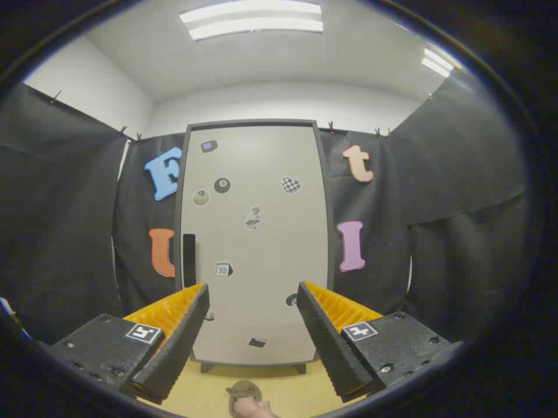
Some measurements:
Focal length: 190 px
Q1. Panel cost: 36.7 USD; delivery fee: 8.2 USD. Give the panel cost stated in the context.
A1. 36.7 USD

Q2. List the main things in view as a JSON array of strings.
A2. ["pale door-like panel with a dark frame", "dark vertical handle", "stickers", "blue letter F", "orange letter", "peach letter t", "purple letter I", "black curtains", "clips", "ceiling lights", "gripper fingers", "yellowish floor"]

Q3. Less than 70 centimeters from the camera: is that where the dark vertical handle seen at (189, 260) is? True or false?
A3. True

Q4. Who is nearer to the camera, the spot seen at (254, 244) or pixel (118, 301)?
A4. The spot seen at (254, 244), by the look of it.

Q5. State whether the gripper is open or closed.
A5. The gripper is open.

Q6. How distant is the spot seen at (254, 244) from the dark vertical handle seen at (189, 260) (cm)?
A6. Roughly 16.6 centimeters.

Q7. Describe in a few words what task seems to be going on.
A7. Possibly approaching a cabinet to open it

